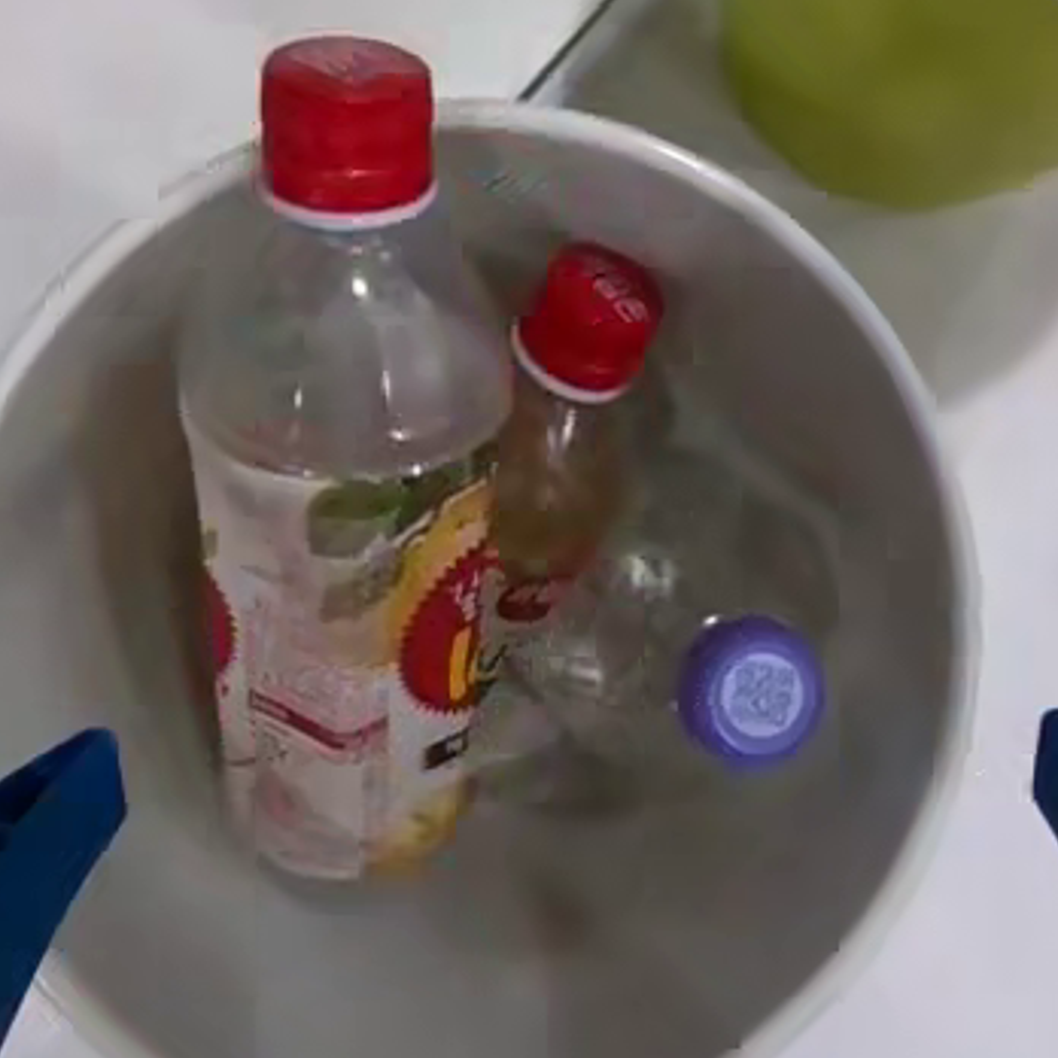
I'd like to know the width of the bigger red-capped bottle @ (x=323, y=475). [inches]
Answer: 2.4 in.
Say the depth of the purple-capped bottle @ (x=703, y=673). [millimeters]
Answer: 258 mm.
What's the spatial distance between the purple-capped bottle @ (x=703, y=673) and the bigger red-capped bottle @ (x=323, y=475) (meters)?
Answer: 0.092 m.
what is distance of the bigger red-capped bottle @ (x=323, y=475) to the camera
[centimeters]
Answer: 23.2 cm.
